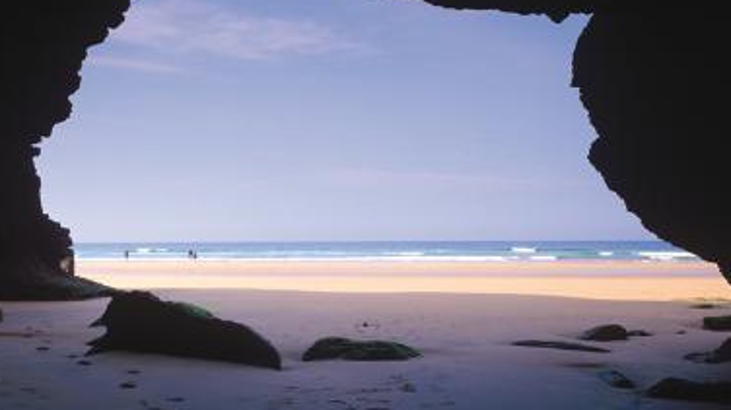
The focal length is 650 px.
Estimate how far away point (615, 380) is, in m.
7.000
